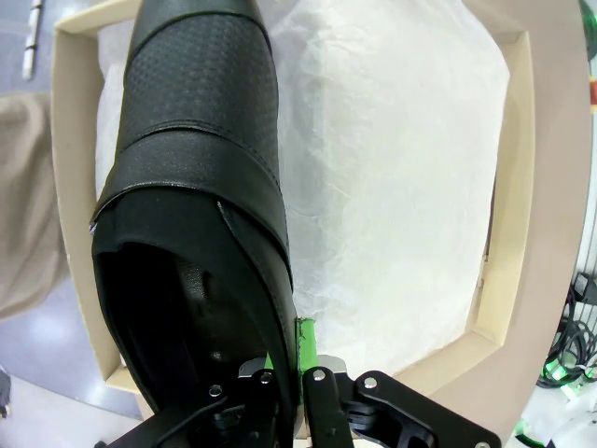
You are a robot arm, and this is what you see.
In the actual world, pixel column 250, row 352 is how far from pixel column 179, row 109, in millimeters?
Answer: Approx. 92 mm
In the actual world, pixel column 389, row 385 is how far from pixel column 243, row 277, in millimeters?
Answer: Approx. 58 mm
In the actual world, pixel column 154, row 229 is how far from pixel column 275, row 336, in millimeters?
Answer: Approx. 43 mm
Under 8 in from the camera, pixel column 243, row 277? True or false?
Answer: True
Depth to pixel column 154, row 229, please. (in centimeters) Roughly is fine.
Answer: Approx. 8 cm
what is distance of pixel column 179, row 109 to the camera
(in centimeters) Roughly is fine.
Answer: Approx. 9 cm
